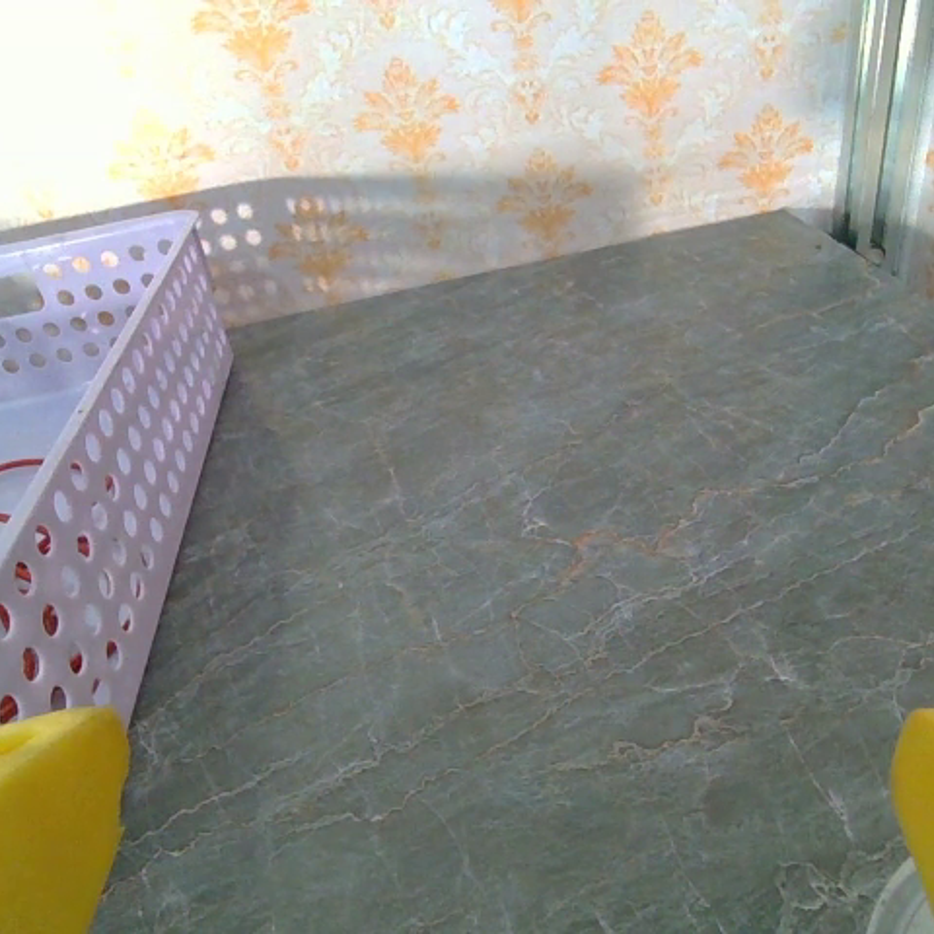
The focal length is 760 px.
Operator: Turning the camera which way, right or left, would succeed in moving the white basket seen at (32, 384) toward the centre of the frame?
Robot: Left
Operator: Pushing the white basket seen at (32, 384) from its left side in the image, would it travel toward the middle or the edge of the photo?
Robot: The middle
